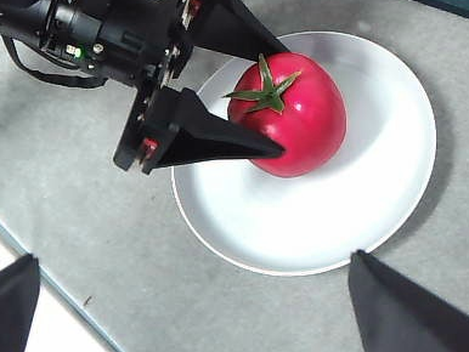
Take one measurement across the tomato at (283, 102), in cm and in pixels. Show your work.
Actual size: about 7.7 cm
Edge pixels: (261, 60), (317, 167)
Size in the image = sqrt((317 - 261)^2 + (167 - 60)^2) = 121 px
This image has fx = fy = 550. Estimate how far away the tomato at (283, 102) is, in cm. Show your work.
Distance from the camera = focal length * actual size / size in the image = 550 * 7.7 / 121 = 35.0 cm
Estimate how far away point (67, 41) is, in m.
0.29
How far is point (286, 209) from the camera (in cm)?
37.9
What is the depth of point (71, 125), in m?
0.51
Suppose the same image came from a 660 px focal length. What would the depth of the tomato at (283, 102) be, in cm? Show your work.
Distance from the camera = focal length * actual size / size in the image = 660 * 7.7 / 121 = 42.0 cm
